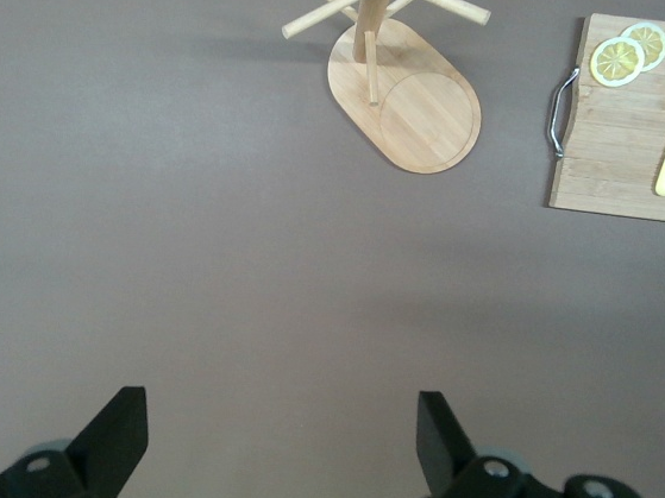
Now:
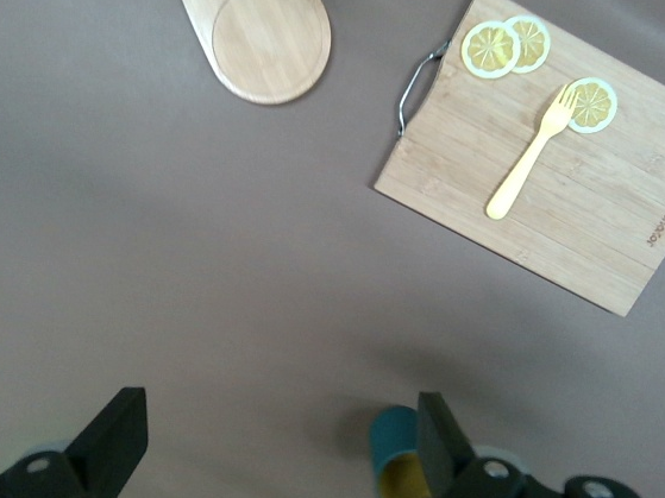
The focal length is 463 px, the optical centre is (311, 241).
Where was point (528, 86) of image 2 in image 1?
[658, 78]
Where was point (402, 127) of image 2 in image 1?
[558, 149]
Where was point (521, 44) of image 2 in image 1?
[642, 47]
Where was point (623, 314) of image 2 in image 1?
out of view
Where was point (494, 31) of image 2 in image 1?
[615, 46]
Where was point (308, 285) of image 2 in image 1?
[520, 304]
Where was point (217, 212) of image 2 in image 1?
[426, 271]
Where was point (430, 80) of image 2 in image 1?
[567, 103]
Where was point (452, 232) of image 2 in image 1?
[628, 218]
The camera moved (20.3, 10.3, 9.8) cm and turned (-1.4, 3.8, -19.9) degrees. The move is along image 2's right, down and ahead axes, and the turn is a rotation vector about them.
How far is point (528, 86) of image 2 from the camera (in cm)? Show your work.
Match in image 1: (658, 78)
Lens distortion: small
Without the rotation = (658, 78) rotated by (1.4, -3.8, 19.9) degrees = (649, 191)
Shift in x = 649 - 528 = 121 px
Pixels from centre = 649 - 311 = 338 px
Depth = (focal length × move right - pixels from centre × move ahead) / shift = (463 × 20.3 - 338 × 9.8) / 121 = (9398.9 - 3312.4) / 121 = 6086.5 / 121 = 50.3 cm
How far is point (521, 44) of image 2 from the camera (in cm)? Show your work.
Match in image 1: (642, 47)
Lens distortion: small
Without the rotation = (642, 47) rotated by (1.4, -3.8, 19.9) degrees = (646, 158)
Shift in x = 646 - 521 = 125 px
Pixels from centre = 646 - 311 = 335 px
Depth = (focal length × move right - pixels from centre × move ahead) / shift = (463 × 20.3 - 335 × 9.8) / 125 = (9398.9 - 3283) / 125 = 6115.9 / 125 = 48.9 cm
